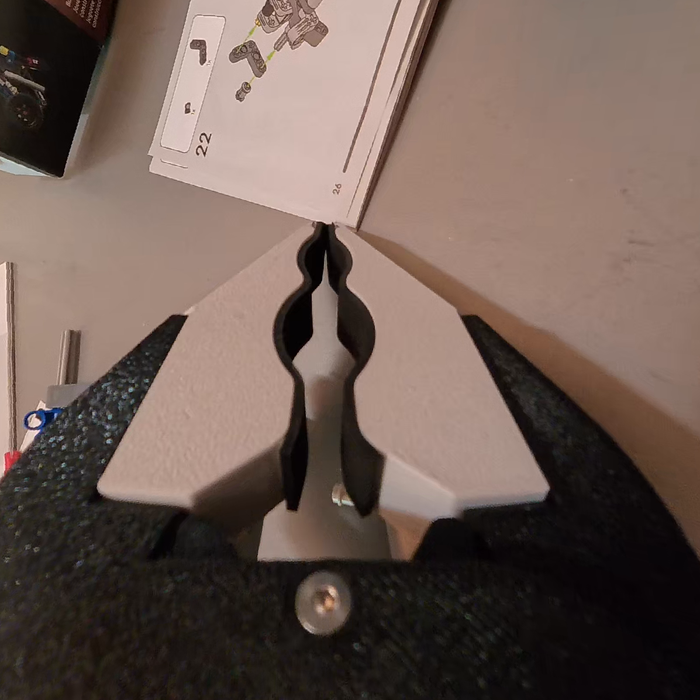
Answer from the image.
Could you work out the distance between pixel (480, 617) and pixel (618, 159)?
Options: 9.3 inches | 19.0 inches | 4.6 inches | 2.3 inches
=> 4.6 inches
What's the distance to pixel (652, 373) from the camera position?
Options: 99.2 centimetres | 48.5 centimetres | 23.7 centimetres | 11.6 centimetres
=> 11.6 centimetres
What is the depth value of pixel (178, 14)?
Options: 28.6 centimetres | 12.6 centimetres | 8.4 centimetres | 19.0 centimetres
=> 19.0 centimetres
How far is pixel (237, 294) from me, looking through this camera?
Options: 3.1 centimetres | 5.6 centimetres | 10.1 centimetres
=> 10.1 centimetres
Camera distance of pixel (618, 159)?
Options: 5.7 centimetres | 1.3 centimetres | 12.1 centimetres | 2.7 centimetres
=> 12.1 centimetres
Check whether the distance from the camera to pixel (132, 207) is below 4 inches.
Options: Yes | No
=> No
